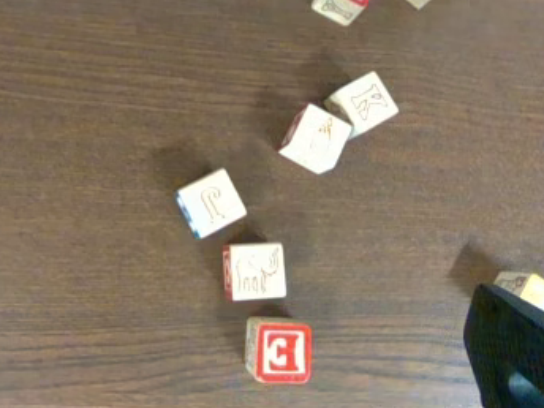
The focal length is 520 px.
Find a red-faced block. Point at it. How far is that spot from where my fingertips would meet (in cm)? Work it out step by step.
Where the fingertips would meet: pixel (212, 315), depth ≈ 9.5 cm
Red-faced block: pixel (277, 347), depth ≈ 28.2 cm
Forward = object depth - fingertip depth = 28.2 - 9.5 = 18.7 cm
Right of the fingertips ≈ 3.4 cm
Down from the fingertips ≈ 8.4 cm
Distance = √(forward² + right² + down²) = √(18.7² + 3.4² + 8.4²) = 20.8 cm
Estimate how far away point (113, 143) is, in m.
0.324
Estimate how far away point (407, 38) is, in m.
0.370
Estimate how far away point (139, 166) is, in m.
0.323
